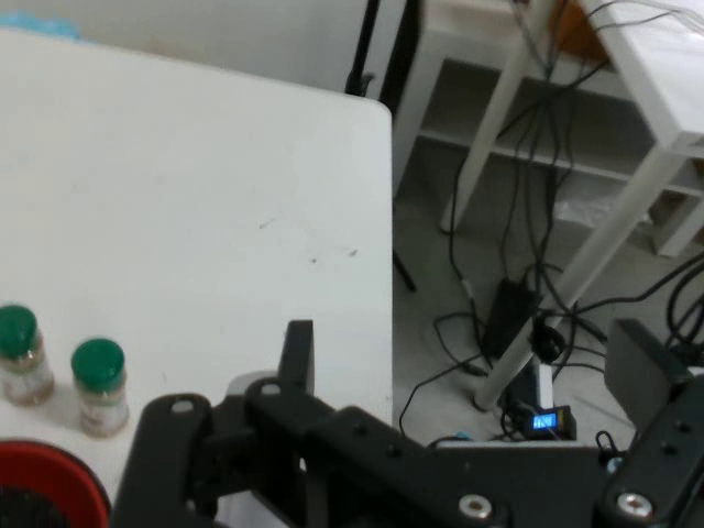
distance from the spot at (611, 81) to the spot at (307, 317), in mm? About 935 mm.
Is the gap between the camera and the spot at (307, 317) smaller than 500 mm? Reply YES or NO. NO.
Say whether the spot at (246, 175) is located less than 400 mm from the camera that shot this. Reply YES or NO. NO.
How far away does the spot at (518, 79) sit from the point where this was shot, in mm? About 1246 mm.
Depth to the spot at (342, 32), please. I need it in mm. About 1271 mm.
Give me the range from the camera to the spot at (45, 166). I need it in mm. About 722 mm.
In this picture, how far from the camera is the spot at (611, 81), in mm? About 1309 mm.
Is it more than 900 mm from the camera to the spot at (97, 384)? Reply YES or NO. NO.
